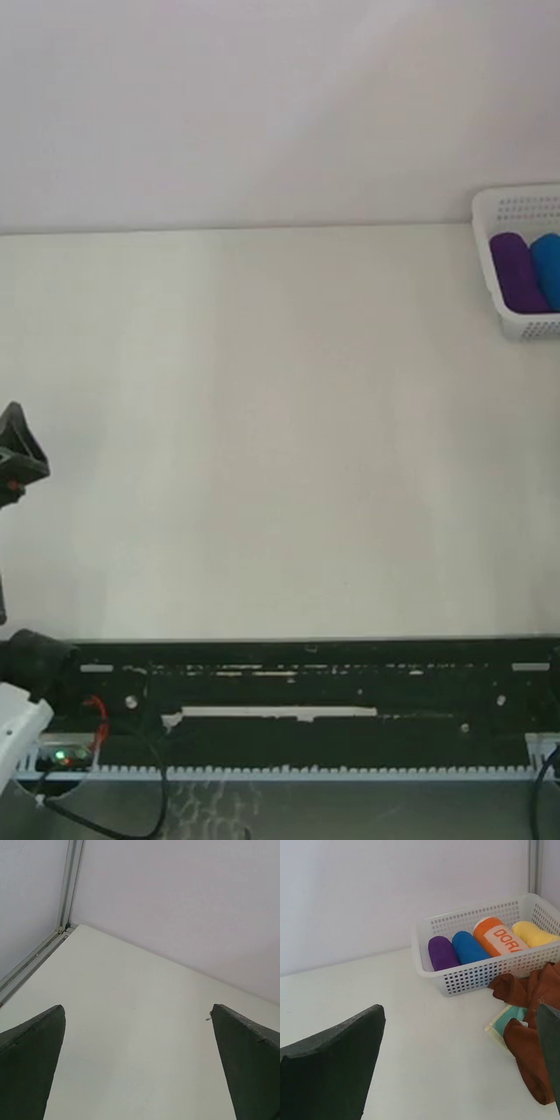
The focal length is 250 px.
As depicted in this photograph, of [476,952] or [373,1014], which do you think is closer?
[373,1014]

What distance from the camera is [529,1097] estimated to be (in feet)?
1.188

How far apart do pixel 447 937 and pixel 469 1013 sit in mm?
260

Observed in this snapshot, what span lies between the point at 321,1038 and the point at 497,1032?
0.410 m

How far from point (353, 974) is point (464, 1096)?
47.3 centimetres

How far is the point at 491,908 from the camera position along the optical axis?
667 mm

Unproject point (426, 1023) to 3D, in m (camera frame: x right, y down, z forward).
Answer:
(0.015, 0.092, 0.533)

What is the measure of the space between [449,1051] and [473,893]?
44.0 cm

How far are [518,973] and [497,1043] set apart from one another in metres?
0.169

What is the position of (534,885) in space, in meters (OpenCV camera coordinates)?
(0.311, -0.258, 0.644)

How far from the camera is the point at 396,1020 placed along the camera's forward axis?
22.28 inches

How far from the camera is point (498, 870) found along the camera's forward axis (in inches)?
25.23

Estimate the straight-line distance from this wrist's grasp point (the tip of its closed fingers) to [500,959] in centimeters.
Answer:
34.9

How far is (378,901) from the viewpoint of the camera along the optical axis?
2.280ft

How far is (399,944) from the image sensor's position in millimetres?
777

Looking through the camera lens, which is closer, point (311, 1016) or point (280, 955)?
point (311, 1016)

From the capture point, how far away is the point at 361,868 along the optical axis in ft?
2.106

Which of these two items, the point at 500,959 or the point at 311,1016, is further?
the point at 311,1016

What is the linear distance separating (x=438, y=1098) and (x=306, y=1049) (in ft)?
1.204

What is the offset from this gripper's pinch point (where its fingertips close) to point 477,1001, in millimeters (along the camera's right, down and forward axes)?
(102, 30, 392)

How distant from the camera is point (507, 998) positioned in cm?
49.4

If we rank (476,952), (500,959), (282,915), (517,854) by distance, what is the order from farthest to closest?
(282,915)
(517,854)
(476,952)
(500,959)

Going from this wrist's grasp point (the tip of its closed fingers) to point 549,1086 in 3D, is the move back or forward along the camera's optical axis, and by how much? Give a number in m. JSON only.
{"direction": "forward", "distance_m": 0.204}

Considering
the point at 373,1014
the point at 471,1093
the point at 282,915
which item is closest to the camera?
the point at 373,1014

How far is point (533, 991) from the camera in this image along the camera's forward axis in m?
0.463

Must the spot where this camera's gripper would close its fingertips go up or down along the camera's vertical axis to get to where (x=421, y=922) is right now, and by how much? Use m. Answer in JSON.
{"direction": "up", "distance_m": 0.168}

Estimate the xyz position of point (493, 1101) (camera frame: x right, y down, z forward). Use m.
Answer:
(0.113, 0.190, 0.376)
